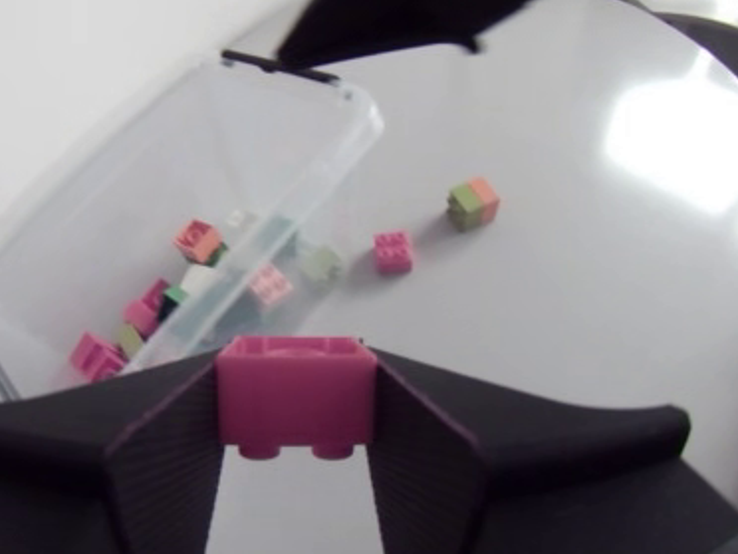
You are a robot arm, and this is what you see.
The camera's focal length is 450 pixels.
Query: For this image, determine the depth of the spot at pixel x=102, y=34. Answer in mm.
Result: About 448 millimetres from the camera.
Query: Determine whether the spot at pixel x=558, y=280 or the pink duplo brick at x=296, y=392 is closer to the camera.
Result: It looks like the pink duplo brick at x=296, y=392 is nearer.
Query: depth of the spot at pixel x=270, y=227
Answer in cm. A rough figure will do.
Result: The spot at pixel x=270, y=227 sits about 22 centimetres away.
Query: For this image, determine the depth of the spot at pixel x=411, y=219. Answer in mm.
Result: Maybe 436 millimetres.
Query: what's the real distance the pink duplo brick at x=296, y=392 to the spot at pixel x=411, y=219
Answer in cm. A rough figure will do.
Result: Straight line: 36 centimetres.
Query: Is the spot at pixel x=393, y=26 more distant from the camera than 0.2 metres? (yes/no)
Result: No.
